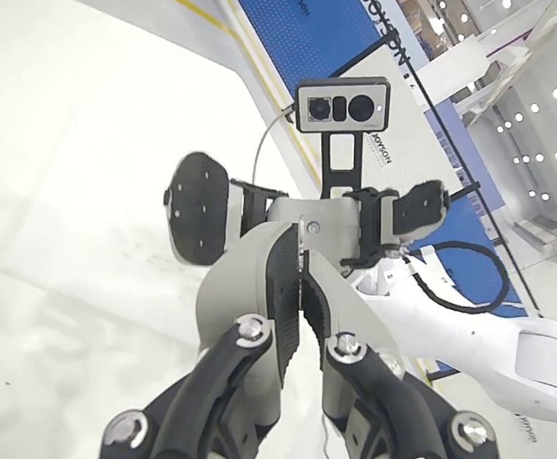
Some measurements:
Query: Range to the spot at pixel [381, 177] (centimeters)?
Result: 327 centimeters
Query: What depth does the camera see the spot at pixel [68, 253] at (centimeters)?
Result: 29 centimeters
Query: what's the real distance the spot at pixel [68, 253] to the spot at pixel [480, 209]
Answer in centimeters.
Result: 336 centimeters
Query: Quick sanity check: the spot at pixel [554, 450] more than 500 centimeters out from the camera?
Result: nope
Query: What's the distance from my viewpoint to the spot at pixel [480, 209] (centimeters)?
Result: 301 centimeters
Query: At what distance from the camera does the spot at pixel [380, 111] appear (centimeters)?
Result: 25 centimeters
